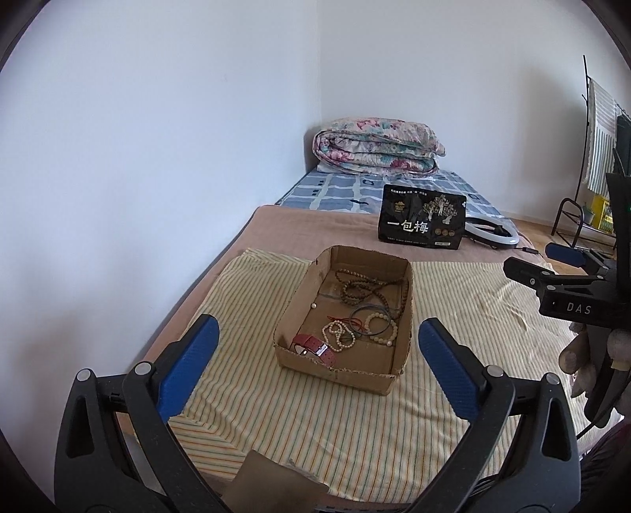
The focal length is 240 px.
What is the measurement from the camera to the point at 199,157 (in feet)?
1.51

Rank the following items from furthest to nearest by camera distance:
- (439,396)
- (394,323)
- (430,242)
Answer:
(430,242) → (394,323) → (439,396)

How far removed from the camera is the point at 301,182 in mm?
1195

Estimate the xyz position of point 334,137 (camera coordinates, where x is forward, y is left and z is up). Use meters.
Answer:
(1.219, -0.097, 0.603)

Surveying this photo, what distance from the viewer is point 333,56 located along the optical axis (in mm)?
1343

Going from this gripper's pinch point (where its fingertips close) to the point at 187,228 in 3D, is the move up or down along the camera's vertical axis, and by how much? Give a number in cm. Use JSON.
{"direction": "up", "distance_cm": 7.9}

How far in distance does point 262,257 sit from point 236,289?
11.5 centimetres

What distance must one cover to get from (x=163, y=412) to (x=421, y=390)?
0.33m

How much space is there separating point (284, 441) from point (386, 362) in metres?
0.18

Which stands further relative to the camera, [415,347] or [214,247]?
[214,247]

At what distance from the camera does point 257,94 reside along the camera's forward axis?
2.122ft

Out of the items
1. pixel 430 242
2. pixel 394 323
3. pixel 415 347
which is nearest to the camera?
pixel 415 347

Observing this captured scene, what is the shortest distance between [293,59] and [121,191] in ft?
3.32

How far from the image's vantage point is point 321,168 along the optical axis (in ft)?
4.36

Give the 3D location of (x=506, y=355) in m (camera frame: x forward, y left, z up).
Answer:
(0.295, -0.330, -0.184)

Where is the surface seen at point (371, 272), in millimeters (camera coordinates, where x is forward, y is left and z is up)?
(484, -112, -47)

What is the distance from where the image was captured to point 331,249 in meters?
0.49

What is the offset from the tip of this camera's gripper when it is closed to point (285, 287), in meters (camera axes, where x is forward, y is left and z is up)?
(0.341, 0.059, -0.039)

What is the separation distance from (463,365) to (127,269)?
43.4 centimetres

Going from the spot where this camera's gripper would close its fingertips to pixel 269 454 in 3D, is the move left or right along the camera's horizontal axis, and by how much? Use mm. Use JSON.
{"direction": "left", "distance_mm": 55}

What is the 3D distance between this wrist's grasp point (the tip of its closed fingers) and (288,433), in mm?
220

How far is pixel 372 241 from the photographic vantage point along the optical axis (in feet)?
2.09

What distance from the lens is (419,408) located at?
0.25 m

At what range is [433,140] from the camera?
43.48 inches

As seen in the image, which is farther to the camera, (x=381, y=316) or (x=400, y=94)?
(x=400, y=94)

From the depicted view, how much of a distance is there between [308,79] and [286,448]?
152.4cm
